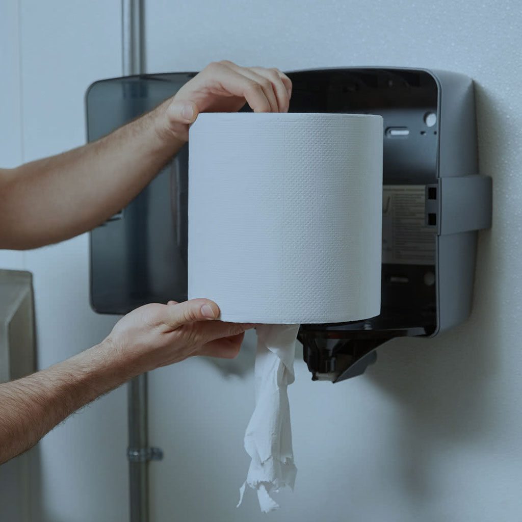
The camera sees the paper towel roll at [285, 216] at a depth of 3.5 feet.
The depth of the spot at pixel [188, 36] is 4.8 feet.
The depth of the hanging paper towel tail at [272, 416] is 3.8 feet.
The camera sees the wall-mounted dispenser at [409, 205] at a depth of 4.1 feet.
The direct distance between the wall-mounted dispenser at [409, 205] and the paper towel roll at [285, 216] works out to 0.8 feet.
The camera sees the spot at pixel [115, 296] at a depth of 4.8 feet.
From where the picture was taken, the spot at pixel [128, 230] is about 4.8 feet away.
